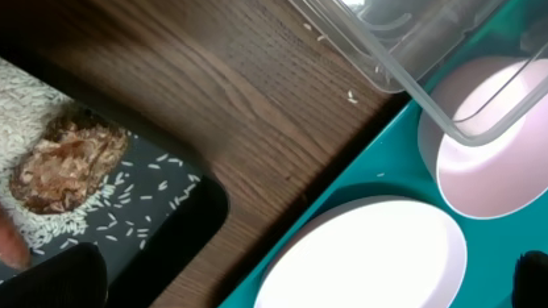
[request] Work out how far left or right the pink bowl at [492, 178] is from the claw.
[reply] Right by 5.6in
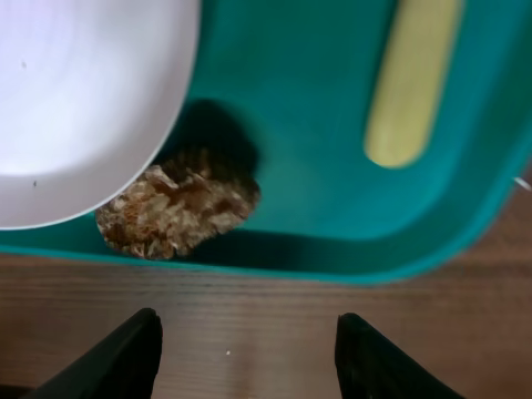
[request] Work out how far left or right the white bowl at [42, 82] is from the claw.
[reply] Left by 2.9in
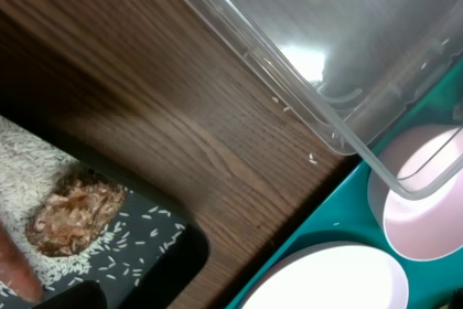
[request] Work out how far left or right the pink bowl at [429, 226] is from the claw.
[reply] Right by 5.6in
